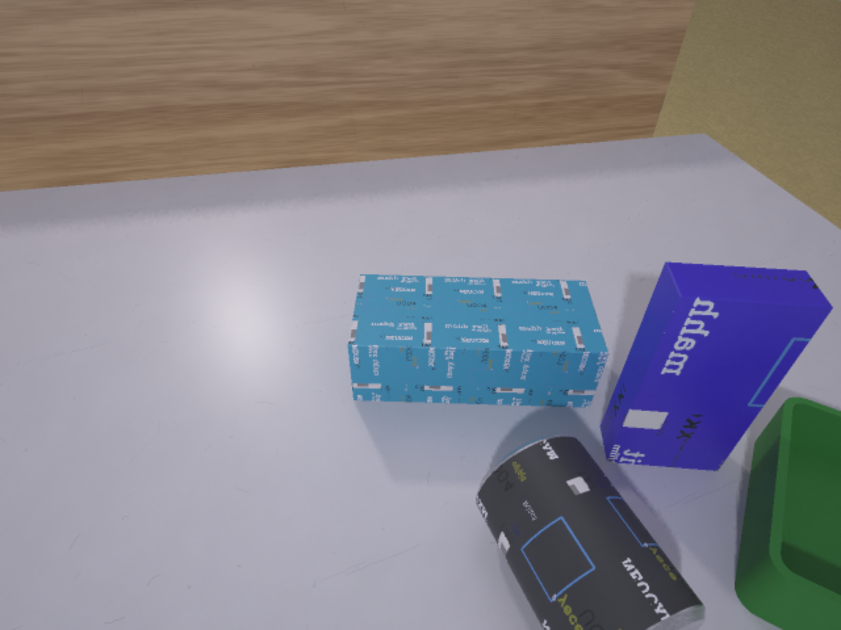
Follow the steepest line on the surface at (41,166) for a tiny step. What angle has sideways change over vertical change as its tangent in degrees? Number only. 0
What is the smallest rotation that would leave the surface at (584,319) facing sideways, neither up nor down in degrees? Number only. 90
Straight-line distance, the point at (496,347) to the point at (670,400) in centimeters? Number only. 11.5
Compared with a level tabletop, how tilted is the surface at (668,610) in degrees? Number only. 8
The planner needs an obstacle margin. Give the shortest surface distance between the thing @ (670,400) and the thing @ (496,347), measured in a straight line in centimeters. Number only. 1.8
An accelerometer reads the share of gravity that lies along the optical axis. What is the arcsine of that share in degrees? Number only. 42
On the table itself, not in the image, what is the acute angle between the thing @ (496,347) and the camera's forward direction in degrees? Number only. 89
